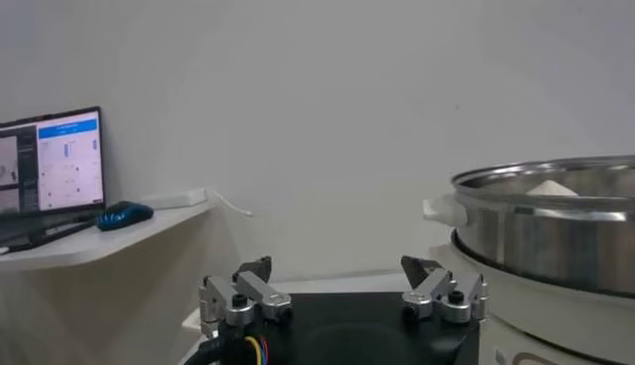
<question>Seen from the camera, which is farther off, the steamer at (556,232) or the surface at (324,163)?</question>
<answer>The surface at (324,163)</answer>
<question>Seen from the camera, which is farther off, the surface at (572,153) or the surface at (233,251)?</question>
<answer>The surface at (233,251)</answer>
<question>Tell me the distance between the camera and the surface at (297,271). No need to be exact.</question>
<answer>About 75 cm</answer>
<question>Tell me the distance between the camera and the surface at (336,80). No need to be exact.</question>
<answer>About 67 cm</answer>
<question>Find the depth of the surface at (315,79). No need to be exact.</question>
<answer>About 68 cm</answer>
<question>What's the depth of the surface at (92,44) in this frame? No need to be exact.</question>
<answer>About 74 cm</answer>
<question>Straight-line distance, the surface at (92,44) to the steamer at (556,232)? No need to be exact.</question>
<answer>About 93 cm</answer>
